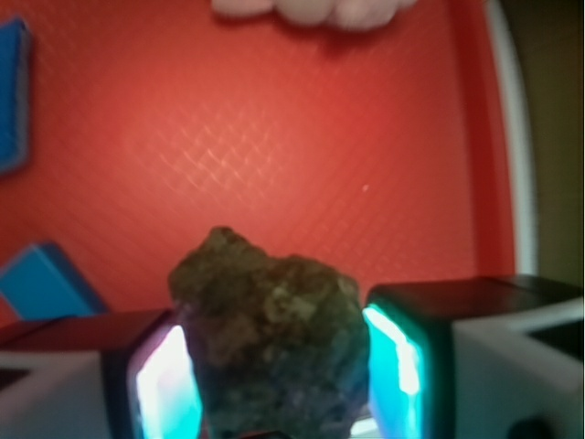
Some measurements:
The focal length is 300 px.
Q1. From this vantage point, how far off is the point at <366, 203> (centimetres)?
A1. 17.3 cm

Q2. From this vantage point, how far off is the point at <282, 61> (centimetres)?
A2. 16.1 cm

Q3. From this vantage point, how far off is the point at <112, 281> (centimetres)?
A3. 15.0 cm

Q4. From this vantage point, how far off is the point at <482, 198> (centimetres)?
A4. 18.0 cm

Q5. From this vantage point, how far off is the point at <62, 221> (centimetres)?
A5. 14.4 cm

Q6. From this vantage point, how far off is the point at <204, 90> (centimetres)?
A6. 15.4 cm

